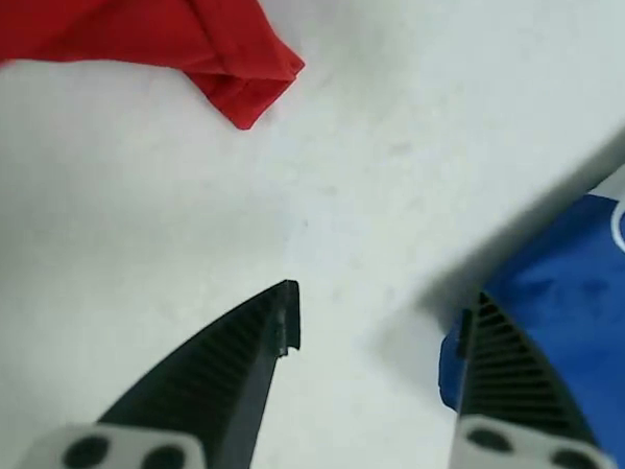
Question: So which is further, pixel <77, 434> or pixel <165, 146>?
Answer: Pixel <165, 146>.

Question: What's the camera's distance to the blue shirt near <577, 282>?
Answer: 17.2 centimeters.

Question: How far off is pixel <387, 220> from whoever took this picture?
Answer: 18.5 centimeters.

